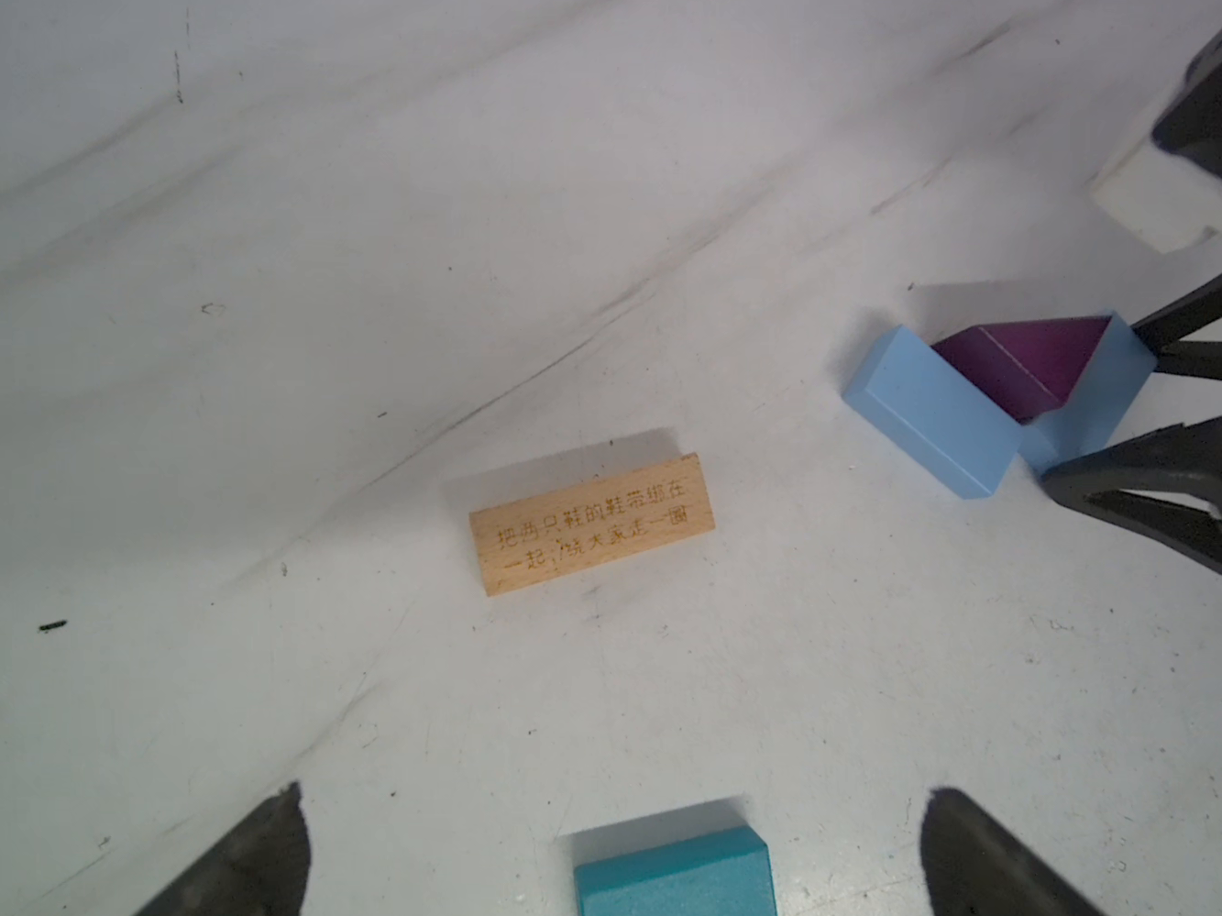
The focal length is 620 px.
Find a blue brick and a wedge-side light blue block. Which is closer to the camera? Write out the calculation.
Blue brick: pixel (1073, 430), depth ≈ 22.4 cm
Wedge-side light blue block: pixel (676, 904), depth ≈ 18.4 cm
Depths: 18.4 < 22.4
Closer: wedge-side light blue block
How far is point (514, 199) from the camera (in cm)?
20.8
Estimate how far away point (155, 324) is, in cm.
18.2
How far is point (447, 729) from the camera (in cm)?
18.7
